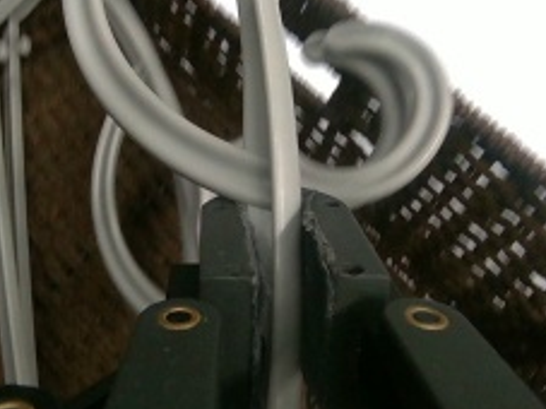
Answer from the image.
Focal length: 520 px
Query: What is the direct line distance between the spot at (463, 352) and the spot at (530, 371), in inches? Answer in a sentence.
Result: The distance from the spot at (463, 352) to the spot at (530, 371) is 8.5 in.
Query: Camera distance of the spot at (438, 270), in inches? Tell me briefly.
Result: The depth of the spot at (438, 270) is 10.2 in.
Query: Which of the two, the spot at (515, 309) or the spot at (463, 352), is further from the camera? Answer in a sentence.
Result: Seen from the camera, of the spot at (515, 309) and the spot at (463, 352) the further one is the spot at (515, 309).
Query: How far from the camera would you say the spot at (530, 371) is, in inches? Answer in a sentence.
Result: In camera coordinates, the spot at (530, 371) has a depth of 9.9 in.
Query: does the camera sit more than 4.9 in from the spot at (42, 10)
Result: yes
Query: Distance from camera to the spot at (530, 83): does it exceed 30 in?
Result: no
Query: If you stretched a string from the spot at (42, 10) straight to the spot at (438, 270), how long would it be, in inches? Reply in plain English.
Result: Straight-line distance, the spot at (42, 10) to the spot at (438, 270): 10.2 in.
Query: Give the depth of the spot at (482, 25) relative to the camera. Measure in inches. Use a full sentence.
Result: The distance between the camera and the spot at (482, 25) comes out to 14.9 in.
